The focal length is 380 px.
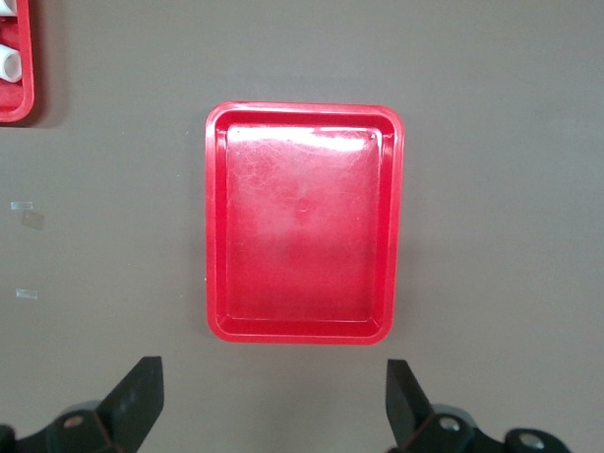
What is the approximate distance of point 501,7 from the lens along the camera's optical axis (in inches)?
20.19

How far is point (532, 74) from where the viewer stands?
52.5 cm

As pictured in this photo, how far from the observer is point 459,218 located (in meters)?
0.551

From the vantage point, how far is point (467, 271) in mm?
562

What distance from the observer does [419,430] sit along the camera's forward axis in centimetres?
10.6

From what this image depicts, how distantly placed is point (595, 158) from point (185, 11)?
2.003 ft

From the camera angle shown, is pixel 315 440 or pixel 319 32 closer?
pixel 319 32

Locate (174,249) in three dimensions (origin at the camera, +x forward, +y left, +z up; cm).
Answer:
(55.5, 18.5, -3.4)

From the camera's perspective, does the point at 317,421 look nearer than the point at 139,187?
No

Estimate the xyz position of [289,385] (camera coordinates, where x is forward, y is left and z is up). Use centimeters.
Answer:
(58.4, 1.9, -24.5)

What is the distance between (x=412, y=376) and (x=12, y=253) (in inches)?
24.70

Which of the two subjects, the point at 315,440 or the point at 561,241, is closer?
the point at 561,241

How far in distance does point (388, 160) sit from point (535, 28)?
0.269 metres

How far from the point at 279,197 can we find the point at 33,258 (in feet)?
1.223

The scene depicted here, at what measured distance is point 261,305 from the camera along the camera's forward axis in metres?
0.564

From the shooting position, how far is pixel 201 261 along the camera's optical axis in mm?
557

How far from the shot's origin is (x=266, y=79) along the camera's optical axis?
52.4 centimetres

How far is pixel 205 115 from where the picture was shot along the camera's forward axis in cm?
53.0

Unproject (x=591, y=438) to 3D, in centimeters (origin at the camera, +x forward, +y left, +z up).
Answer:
(59.8, -46.1, -33.8)

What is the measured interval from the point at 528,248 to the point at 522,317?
0.107 meters

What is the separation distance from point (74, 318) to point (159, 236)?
0.184 m
